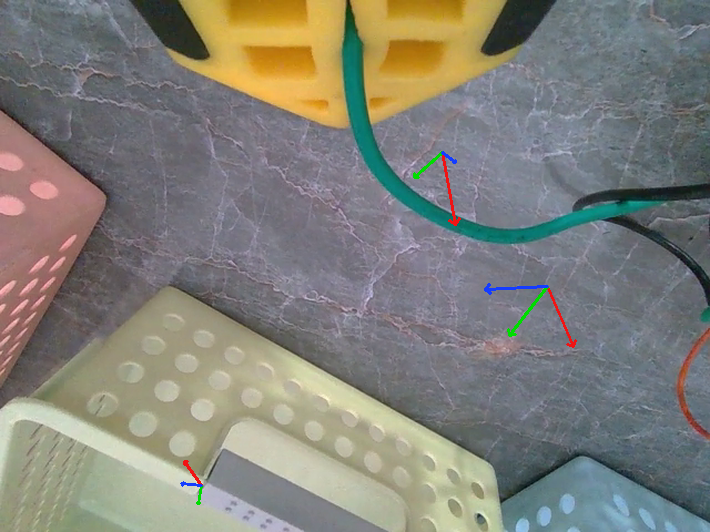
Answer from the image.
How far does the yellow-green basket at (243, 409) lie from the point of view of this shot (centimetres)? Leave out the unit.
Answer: 16.8
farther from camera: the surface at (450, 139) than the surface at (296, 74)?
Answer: Yes
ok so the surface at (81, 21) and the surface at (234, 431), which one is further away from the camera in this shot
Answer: surface at (234, 431)
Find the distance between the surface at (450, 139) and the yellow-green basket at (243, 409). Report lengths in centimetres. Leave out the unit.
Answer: 12.6
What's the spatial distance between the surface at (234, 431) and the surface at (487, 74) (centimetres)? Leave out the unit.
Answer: 22.1
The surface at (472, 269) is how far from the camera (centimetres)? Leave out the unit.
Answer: 17.0
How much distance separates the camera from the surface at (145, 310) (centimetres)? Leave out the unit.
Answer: 18.1
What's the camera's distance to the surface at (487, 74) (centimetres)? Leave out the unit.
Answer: 13.3
